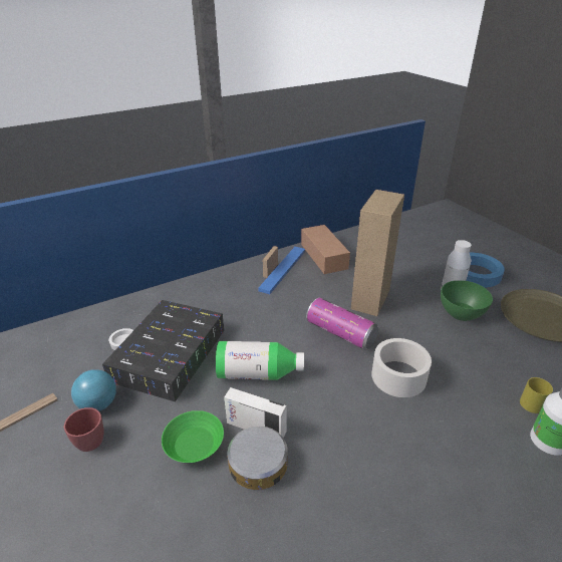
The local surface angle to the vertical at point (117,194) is 0°.
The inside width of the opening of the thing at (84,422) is 5cm.
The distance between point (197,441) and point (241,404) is 9cm.
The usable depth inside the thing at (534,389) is 4cm.
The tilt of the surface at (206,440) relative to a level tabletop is 0°.
